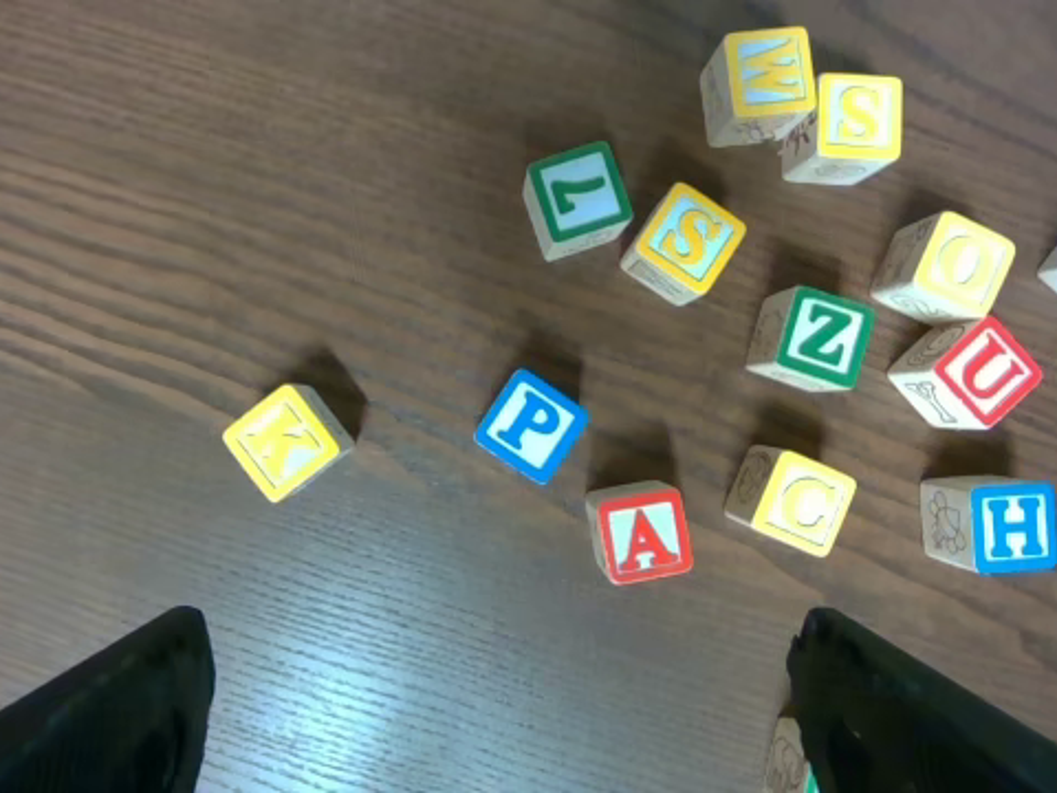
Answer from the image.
Operator: which is smaller irl, the cube at (943,272) or the yellow block at (807,496)
Robot: yellow block
Operator: In this photo, which way must the cube at (943,272) travel vertically to reach the yellow block at (807,496): up or down?
Robot: down
Operator: Seen from the wrist camera, is moving the blue block at (1011,507) toward the yellow block at (807,496) a move to the right or to the left?
Robot: left
Operator: Picture-wise, is the cube at (943,272) up or down from the blue block at (1011,507)?
Robot: up
Operator: answer left or right: which way must the cube at (943,272) move to be horizontally centred in the image?
Robot: left
